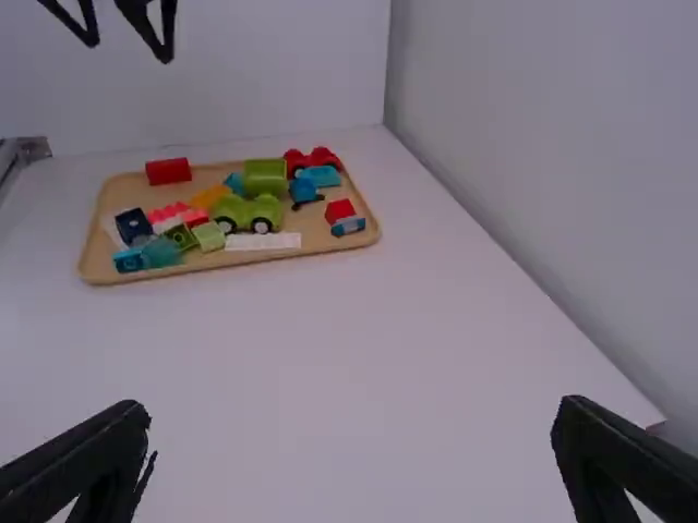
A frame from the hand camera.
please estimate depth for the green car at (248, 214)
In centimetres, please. 57.1
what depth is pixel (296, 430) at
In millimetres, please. 364
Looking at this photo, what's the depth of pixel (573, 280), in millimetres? 498
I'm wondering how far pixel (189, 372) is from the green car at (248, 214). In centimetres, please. 23.8
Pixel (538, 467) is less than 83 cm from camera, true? Yes.
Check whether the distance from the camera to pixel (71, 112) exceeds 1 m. No.
